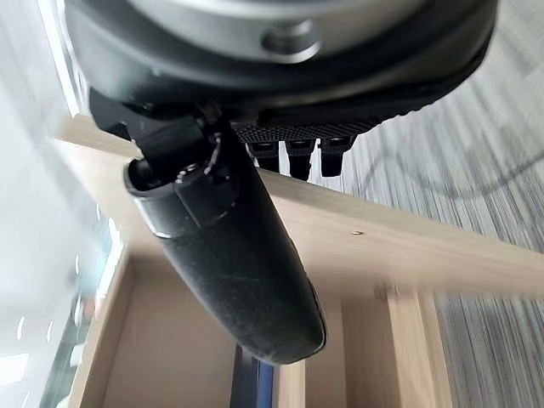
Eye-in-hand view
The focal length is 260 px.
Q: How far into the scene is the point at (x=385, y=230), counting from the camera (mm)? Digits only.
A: 134
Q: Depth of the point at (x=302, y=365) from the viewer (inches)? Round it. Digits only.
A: 13
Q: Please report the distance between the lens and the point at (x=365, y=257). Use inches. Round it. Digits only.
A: 7
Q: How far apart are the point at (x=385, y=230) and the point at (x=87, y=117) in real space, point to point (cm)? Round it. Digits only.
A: 15
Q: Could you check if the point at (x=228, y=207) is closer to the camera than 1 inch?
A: no
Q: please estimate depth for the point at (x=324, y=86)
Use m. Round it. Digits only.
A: 0.06
